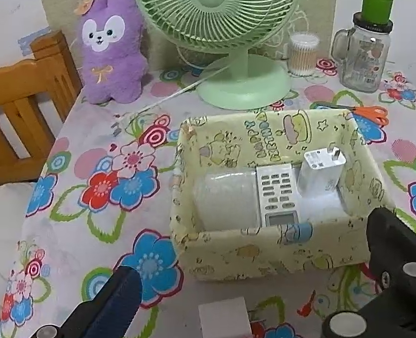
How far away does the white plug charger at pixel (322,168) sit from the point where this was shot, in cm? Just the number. 31.9
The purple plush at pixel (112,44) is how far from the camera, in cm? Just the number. 49.8
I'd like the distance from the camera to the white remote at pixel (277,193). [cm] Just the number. 34.4
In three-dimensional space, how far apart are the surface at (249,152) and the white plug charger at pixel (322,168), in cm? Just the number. 9.1
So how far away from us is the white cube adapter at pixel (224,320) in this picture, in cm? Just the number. 25.8
